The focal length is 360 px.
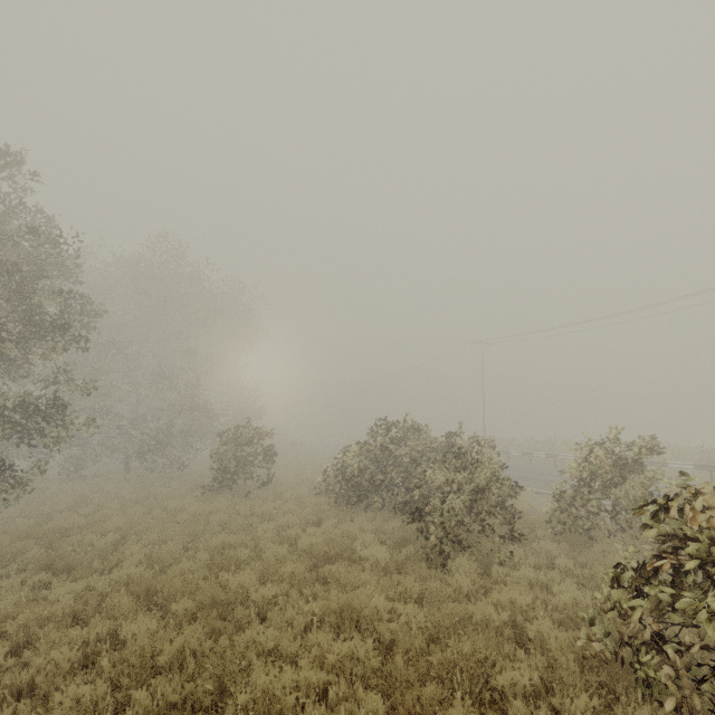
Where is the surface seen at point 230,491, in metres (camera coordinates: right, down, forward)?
(-6.18, 6.51, 17.44)

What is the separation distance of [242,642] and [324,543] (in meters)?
4.08

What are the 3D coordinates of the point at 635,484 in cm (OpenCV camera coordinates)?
(613, 280, 789)

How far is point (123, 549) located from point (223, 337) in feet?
89.1

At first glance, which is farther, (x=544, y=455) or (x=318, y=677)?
(x=544, y=455)

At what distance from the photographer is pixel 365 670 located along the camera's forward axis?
489cm

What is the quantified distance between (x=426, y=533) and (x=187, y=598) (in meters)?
5.92

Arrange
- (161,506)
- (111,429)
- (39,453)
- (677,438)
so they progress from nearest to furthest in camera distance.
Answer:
(161,506) → (39,453) → (111,429) → (677,438)

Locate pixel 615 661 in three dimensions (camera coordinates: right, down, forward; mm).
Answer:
(3222, 3809, 4473)

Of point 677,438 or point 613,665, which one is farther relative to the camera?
point 677,438

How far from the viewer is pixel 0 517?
13.5m

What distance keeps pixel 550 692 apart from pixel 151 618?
6.05 meters

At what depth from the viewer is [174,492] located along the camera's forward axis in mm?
17109

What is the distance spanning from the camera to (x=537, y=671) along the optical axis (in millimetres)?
4344

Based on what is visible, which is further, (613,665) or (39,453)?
(39,453)

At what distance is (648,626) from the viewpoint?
3.86 m

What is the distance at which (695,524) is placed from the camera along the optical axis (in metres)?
3.46

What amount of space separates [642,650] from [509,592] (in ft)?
7.25

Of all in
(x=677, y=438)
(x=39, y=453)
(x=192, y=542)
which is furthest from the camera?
(x=677, y=438)

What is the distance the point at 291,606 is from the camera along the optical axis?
6512 millimetres

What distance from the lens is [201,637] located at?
16.4 ft

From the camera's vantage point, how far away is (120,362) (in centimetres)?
2362
